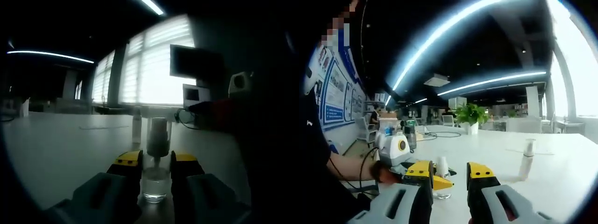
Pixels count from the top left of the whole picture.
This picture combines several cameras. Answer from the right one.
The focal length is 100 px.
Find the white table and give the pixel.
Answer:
(560,172)

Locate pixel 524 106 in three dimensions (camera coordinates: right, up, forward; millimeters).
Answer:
(3753, 461, 4262)

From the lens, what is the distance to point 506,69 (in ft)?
9.68

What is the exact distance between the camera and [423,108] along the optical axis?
5637 mm

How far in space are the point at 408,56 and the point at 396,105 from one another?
3.77m

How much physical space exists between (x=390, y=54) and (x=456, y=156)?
328.4cm

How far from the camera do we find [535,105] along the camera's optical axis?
381.2 centimetres

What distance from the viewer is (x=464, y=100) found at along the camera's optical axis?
18.456 feet

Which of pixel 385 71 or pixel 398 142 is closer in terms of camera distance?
pixel 398 142

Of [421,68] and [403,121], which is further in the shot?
[421,68]

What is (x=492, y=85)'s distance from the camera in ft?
14.14

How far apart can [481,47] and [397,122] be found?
262.8 cm

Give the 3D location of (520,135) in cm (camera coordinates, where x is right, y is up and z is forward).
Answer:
(66.3, -19.8, 79.4)

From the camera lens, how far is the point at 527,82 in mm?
3573

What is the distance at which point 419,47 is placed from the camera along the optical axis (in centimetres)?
211.0

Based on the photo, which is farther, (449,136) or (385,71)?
(385,71)

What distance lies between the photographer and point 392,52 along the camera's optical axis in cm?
206.8

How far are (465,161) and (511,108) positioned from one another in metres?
5.25
